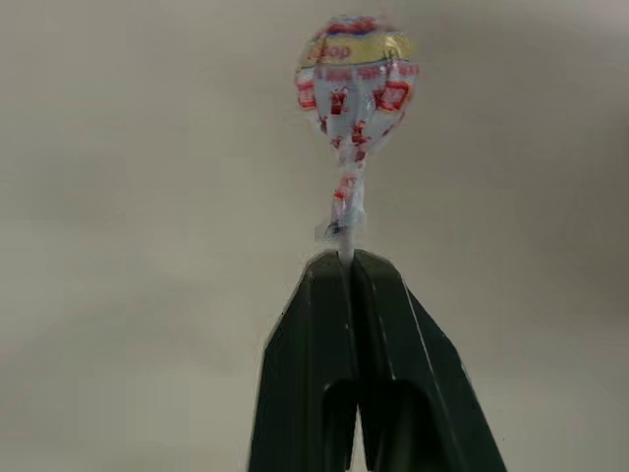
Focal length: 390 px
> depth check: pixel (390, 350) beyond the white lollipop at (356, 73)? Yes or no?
No.
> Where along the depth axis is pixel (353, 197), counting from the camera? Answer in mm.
Approximately 107 millimeters.
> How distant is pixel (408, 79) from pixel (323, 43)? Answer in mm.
Approximately 25 millimeters.
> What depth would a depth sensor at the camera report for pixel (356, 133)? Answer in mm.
Approximately 105 millimeters.
